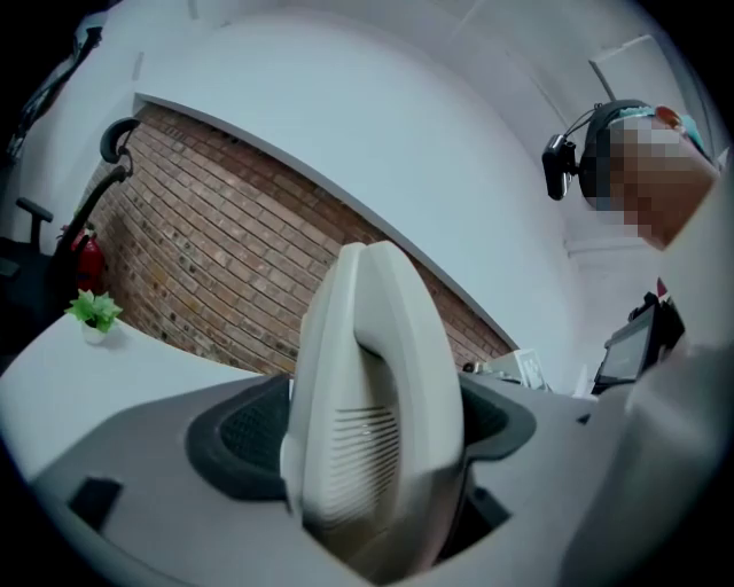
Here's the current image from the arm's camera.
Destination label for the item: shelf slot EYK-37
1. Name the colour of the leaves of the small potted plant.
Green
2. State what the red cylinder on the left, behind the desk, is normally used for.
Putting out fires
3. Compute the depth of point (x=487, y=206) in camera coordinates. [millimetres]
756 mm from the camera.
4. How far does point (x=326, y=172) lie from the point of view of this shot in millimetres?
That's 541 mm.
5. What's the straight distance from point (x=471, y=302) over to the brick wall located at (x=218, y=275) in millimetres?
Looks like 1148 mm.
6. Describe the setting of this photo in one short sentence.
It is an indoor room that looks like an office, with white desk surfaces and a partly brick wall.
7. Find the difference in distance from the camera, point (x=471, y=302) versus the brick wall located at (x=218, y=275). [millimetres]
Roughly 218 mm.
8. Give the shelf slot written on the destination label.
EYK-37
